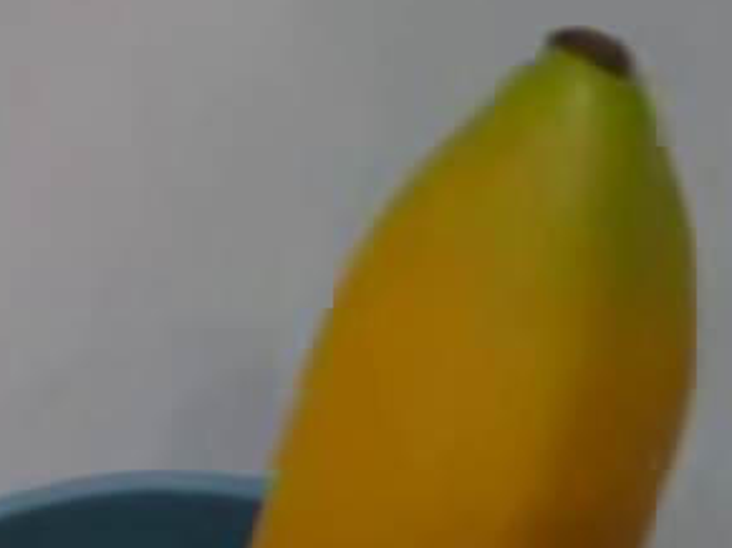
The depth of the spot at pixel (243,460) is 27.9 centimetres.
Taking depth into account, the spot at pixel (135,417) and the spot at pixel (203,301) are 2.7 centimetres apart.
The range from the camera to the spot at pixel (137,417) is 28.8 centimetres.
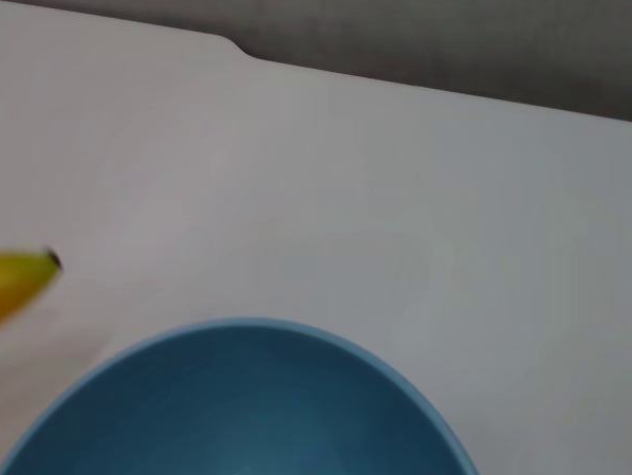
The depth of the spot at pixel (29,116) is 54.9 centimetres.
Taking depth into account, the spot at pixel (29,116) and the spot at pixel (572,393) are 47.1 centimetres apart.
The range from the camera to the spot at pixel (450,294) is 36.1 centimetres.
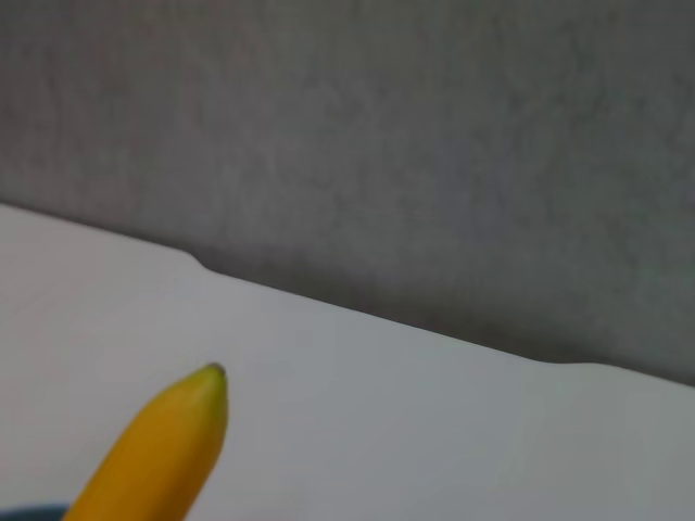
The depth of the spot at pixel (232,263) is 66.7 centimetres.
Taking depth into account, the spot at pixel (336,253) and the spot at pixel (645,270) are 26.2 centimetres apart.
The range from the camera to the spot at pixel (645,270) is 51.0 centimetres.
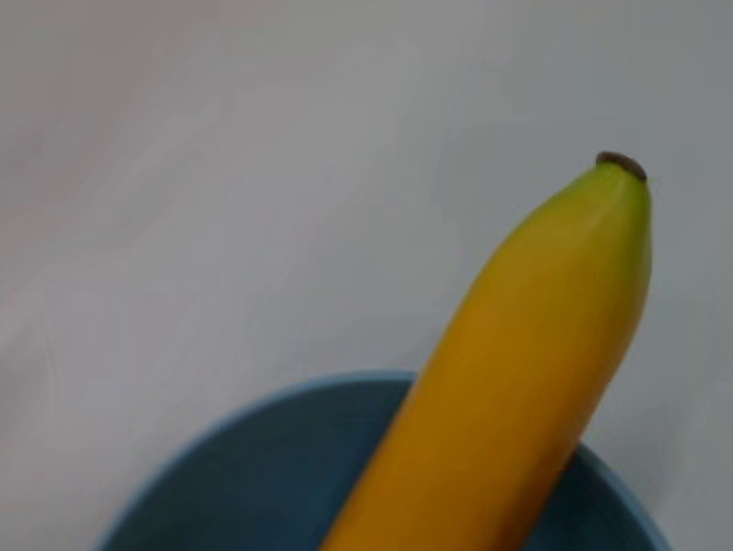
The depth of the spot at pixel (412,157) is 36.5 centimetres.
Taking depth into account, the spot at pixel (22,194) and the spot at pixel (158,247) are 9.3 centimetres apart.
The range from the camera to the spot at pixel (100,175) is 41.4 centimetres.
